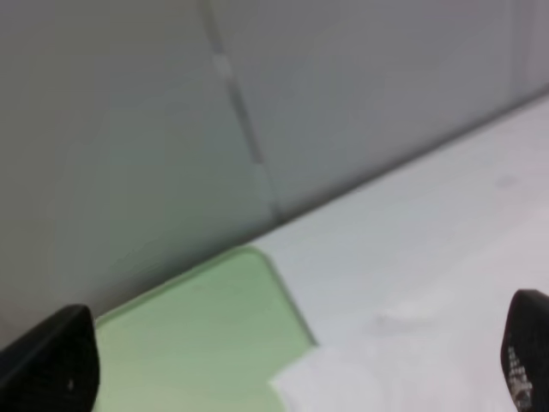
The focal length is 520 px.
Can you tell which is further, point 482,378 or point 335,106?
point 335,106

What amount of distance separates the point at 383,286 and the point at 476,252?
0.095 m

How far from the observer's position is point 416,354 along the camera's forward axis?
1.431ft

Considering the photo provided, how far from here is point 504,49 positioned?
587mm

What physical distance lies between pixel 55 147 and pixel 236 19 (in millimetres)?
192

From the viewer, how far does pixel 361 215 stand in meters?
0.597

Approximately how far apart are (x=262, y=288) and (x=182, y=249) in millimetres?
107

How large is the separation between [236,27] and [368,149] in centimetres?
22.7

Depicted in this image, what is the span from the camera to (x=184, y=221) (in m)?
0.565

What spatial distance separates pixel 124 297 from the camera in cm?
59.8

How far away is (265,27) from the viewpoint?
1.515 ft

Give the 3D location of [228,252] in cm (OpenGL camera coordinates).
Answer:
(-5.2, -5.7, -60.1)

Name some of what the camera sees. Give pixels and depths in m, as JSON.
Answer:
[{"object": "tray", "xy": [197, 326], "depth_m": 0.526}, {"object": "shirt", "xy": [360, 386], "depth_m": 0.426}]

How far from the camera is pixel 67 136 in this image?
45.6 centimetres

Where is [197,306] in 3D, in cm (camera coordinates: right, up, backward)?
(-8.0, -10.9, -54.8)

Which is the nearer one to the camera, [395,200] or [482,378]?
[482,378]

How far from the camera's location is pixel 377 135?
1.952 feet
